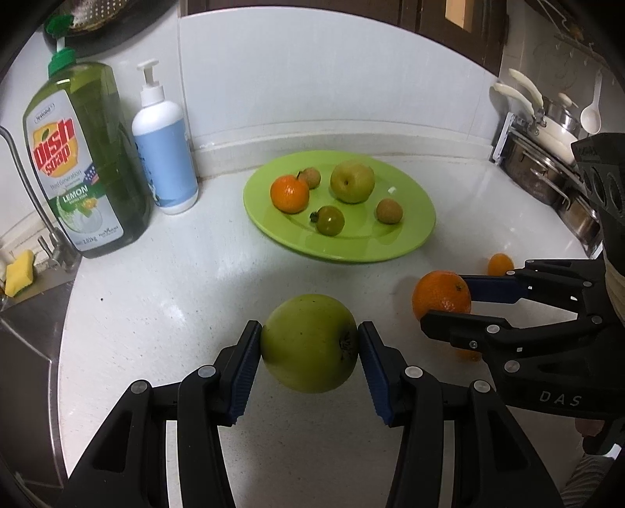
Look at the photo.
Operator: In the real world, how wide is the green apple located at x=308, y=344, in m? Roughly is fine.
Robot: about 0.05 meters
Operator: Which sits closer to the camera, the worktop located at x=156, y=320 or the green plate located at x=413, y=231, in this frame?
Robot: the worktop
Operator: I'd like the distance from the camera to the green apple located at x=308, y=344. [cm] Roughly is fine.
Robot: about 9 centimeters
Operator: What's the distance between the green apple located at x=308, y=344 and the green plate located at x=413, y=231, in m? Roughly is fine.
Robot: about 0.18 meters
